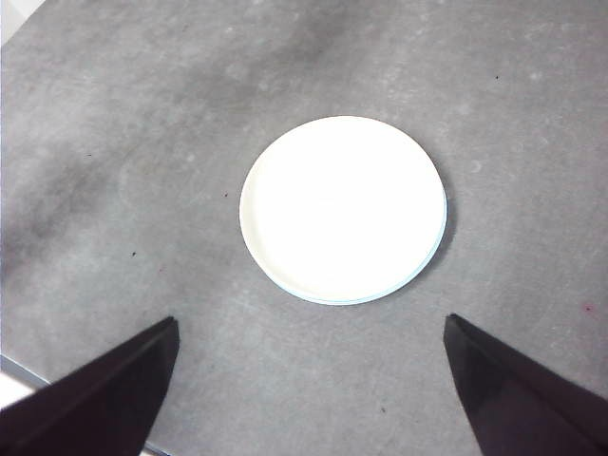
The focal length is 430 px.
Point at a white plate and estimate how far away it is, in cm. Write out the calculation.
Pixel: (343, 211)
Endpoints: (252, 255), (433, 165)
Size in the image = sqrt((433 - 252)^2 + (255 - 165)^2) = 202 px
Real size: about 20.2 cm
Distance from the camera = focal length * real size / size in the image = 430 * 20.2 / 202 = 43.0 cm
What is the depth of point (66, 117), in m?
0.61
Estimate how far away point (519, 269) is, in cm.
38.9
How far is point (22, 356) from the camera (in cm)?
45.1
